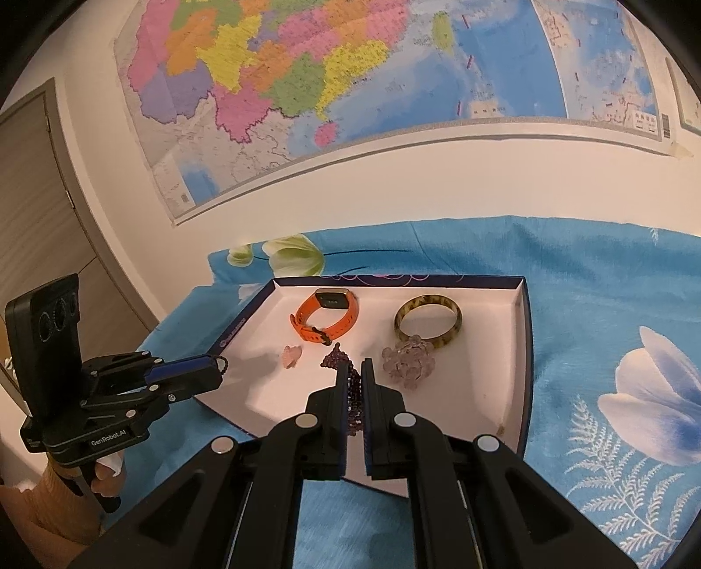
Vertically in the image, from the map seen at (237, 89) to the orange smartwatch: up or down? down
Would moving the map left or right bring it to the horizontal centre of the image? right
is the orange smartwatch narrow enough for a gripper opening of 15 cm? yep
